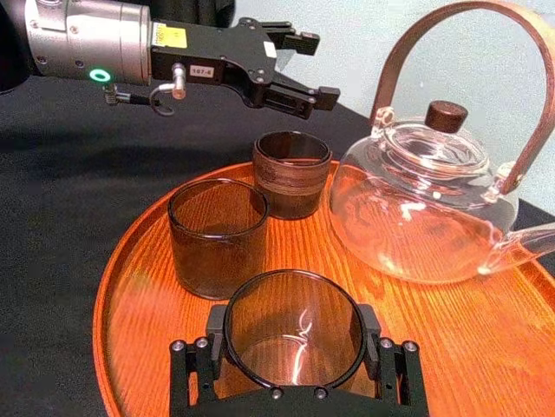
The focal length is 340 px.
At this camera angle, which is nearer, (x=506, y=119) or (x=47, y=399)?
(x=47, y=399)

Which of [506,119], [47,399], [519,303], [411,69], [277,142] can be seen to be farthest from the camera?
[411,69]

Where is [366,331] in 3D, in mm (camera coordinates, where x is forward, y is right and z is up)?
(164, 42, -56)

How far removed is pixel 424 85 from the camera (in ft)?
1.557

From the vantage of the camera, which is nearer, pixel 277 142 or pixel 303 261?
pixel 303 261

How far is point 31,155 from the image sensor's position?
0.373m

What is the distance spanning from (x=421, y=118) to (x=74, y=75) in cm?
26.3

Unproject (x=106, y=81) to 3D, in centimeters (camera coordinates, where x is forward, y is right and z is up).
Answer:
(25.4, -13.0, 10.0)

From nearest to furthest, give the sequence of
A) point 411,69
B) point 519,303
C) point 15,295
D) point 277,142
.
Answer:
point 15,295
point 519,303
point 277,142
point 411,69

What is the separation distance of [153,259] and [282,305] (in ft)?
0.395

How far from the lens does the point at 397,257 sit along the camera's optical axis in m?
0.247

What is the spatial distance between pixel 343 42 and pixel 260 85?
397 mm

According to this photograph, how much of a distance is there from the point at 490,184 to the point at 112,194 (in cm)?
32.1

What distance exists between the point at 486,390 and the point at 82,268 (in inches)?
11.03

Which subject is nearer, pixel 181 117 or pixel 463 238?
pixel 463 238

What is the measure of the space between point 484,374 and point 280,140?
0.245 metres

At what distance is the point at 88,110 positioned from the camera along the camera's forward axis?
1.597 feet

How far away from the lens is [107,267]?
232mm

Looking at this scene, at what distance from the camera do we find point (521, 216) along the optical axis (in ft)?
1.203

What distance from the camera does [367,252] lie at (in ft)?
0.852

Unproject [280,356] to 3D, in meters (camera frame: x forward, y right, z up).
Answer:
(0.190, 0.001, -0.080)

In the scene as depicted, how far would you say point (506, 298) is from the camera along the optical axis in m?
0.259

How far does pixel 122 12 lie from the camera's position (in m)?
0.239
